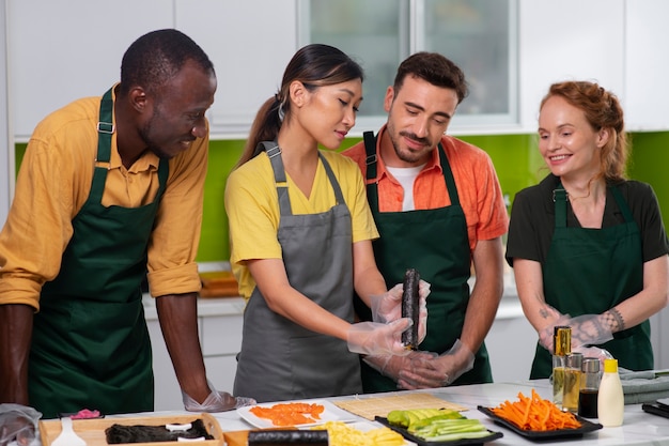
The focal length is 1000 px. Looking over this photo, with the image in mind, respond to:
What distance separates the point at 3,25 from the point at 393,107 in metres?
1.78

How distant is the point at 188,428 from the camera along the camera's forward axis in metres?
2.18

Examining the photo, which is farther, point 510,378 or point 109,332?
point 510,378

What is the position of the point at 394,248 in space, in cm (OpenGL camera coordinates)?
(18, -8, -302)

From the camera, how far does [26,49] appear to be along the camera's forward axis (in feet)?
13.1

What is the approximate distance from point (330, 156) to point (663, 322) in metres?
2.55

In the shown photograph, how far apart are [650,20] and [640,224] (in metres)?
2.19

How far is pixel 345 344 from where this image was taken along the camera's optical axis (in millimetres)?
2879

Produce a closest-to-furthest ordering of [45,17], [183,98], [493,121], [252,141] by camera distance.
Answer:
[183,98]
[252,141]
[45,17]
[493,121]

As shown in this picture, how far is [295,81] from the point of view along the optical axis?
277 cm

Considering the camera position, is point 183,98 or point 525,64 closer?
point 183,98

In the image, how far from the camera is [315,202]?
2.85 meters

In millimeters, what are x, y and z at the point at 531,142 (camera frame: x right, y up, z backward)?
(1042, 423, -5285)

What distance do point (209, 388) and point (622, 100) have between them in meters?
2.98

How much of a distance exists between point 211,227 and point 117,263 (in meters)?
2.28

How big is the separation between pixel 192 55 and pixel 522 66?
258 cm

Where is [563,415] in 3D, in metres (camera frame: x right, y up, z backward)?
(0.51, -0.43, -2.23)

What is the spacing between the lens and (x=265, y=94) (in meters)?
4.34

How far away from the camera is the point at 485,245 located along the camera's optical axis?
10.3 feet

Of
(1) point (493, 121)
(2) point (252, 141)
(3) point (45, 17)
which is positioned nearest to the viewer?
(2) point (252, 141)

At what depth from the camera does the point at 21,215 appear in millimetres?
2432

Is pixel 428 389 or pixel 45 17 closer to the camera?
pixel 428 389

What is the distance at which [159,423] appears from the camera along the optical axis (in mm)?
2230
